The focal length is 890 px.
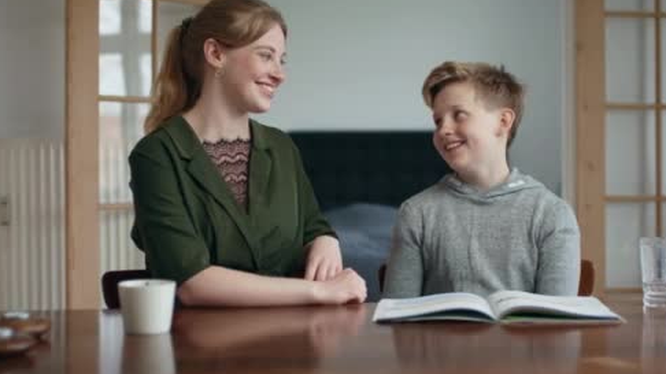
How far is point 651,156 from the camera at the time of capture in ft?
12.1

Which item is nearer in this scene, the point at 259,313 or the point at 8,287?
the point at 259,313

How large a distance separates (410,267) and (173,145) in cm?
51

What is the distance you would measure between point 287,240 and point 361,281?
0.26 meters

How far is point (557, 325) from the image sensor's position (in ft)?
4.07

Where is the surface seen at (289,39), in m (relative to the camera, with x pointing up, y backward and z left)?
(0.89, -5.33, 0.26)

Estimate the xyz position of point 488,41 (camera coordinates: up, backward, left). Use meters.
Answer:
(0.90, -5.44, -0.96)

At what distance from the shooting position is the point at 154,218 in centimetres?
156

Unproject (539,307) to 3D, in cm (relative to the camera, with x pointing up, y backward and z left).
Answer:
(-17, -127, -30)

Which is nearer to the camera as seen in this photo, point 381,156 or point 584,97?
point 584,97

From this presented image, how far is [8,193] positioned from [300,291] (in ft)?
8.02

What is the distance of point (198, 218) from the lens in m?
1.61

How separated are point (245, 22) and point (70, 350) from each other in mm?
805

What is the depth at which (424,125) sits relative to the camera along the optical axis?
5.37 metres

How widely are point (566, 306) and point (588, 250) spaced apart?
2.38 m

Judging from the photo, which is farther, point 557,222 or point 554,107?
point 554,107

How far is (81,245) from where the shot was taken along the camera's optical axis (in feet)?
10.4

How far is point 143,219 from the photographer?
62.4 inches

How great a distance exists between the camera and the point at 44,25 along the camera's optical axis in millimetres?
3647

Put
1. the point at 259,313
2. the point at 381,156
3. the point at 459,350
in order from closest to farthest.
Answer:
the point at 459,350, the point at 259,313, the point at 381,156

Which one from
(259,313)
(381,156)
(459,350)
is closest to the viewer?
(459,350)

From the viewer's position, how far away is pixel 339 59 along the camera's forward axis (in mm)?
5374

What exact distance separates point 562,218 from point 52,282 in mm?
2464
